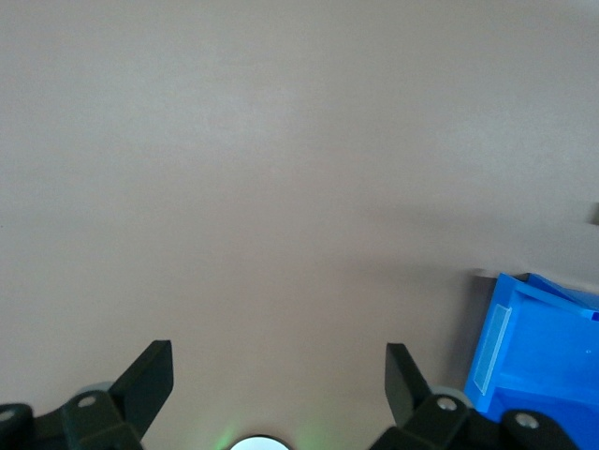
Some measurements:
> How far from the camera would you say the spot at pixel [511, 128] is?
It's 56.2 cm away.
> The spot at pixel [186, 349] is less than 100 cm from camera, true? Return a boolean.
True
> For the log: distance between the spot at pixel [499, 168] and the spot at pixel [133, 304]?
Roughly 66.8 cm.
> What's the camera depth reading for the spot at pixel [133, 304]?
Around 65.6 cm.
> Depth of the spot at pixel [100, 237] from the viewer?
Estimated at 63.4 cm.
> I want to know how far the spot at pixel [310, 274] is from the camera.
Approximately 62.6 cm.
> Depth estimate for the spot at pixel [499, 168], please.
The spot at pixel [499, 168] sits about 57.4 cm away.
> Could you estimate how far the spot at pixel [518, 211] is from the camera?
Depth: 58.5 cm.
